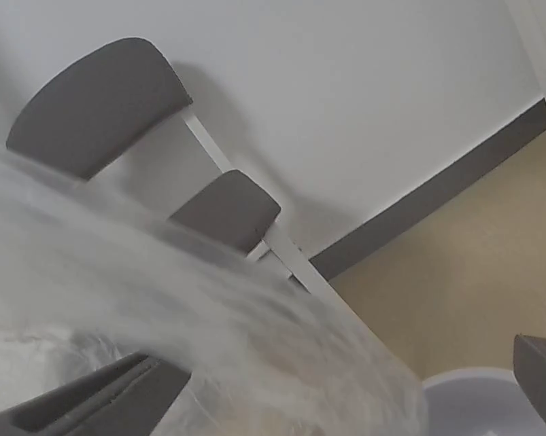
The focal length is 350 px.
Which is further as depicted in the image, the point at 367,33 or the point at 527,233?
the point at 367,33

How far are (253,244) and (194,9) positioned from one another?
0.58 m

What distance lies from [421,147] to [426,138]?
2.6cm

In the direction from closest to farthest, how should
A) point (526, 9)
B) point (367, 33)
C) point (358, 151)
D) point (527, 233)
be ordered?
point (526, 9)
point (527, 233)
point (367, 33)
point (358, 151)

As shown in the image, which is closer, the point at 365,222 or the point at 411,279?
the point at 411,279

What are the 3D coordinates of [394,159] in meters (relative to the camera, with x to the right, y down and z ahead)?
(0.300, -0.143, 0.827)

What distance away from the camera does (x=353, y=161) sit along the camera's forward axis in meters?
0.83

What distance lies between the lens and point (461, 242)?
0.74m

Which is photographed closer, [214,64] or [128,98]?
[128,98]

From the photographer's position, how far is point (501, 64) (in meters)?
0.71

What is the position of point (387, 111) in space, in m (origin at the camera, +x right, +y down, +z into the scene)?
(0.269, -0.251, 0.777)

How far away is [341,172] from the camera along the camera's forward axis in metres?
0.85

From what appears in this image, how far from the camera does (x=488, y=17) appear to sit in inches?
25.98

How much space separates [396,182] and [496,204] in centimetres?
25.8

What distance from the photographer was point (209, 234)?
0.45m

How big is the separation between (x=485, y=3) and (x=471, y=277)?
0.66 m

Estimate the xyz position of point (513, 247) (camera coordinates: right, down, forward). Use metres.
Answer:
(0.491, 0.075, 0.623)

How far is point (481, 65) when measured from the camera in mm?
714

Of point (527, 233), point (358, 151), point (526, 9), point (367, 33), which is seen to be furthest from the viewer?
point (358, 151)

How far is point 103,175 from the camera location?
0.86 m

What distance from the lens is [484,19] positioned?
66.3 centimetres

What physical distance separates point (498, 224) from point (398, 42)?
0.49 metres

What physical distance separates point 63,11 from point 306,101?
24.45 inches
